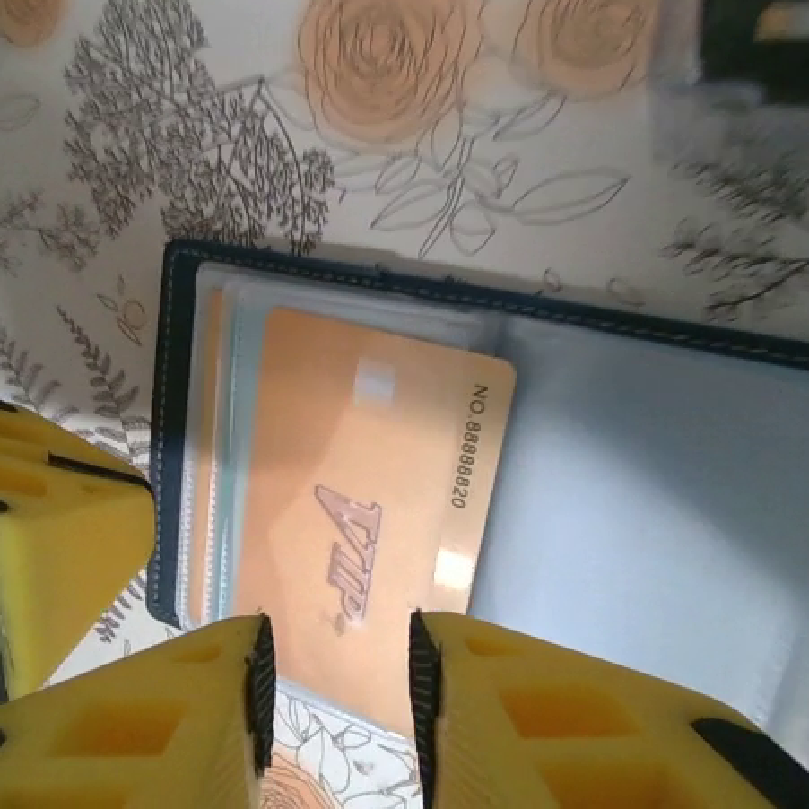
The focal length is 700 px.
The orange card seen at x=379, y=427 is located 2.1 in from the end effector's fingertips.
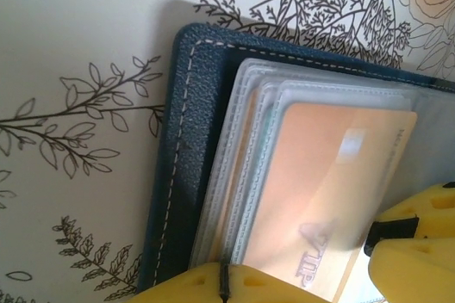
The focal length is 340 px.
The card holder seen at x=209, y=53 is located 2.4 in from the end effector's fingertips.
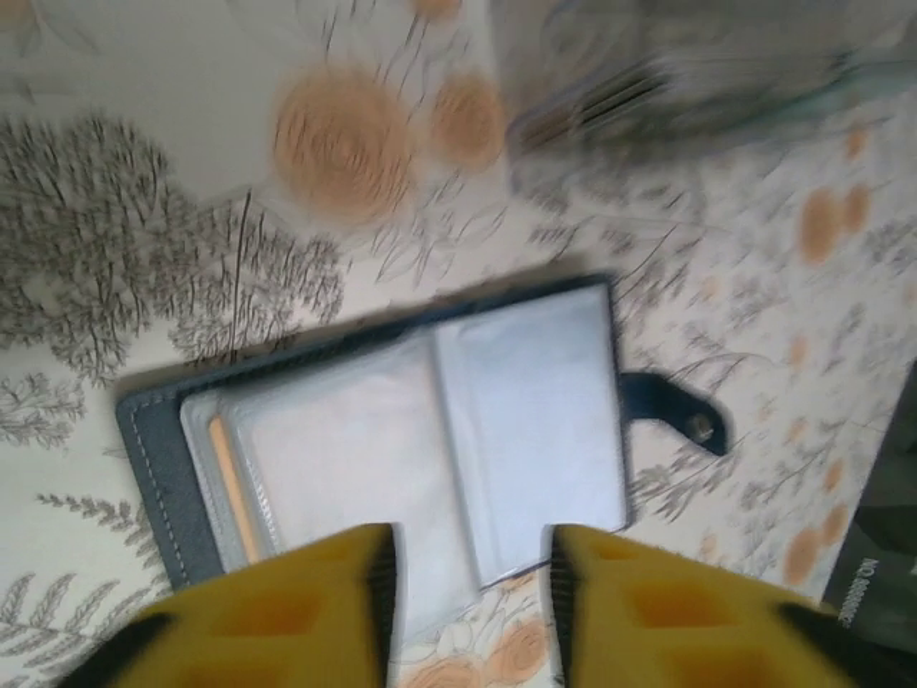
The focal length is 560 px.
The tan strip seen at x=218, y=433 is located 3.0 in from the end effector's fingertips.
